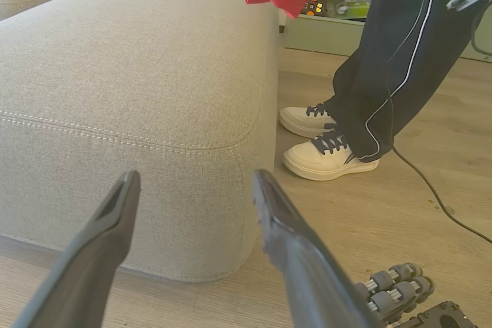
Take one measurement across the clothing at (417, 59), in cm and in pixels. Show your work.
True size: about 19.3 cm
Edges: (362, 34), (447, 73)
Size in the image = sqrt((447 - 362)^2 + (73 - 34)^2) = 94 px
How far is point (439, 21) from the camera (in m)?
0.496
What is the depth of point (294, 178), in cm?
80.5
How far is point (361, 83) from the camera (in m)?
0.678
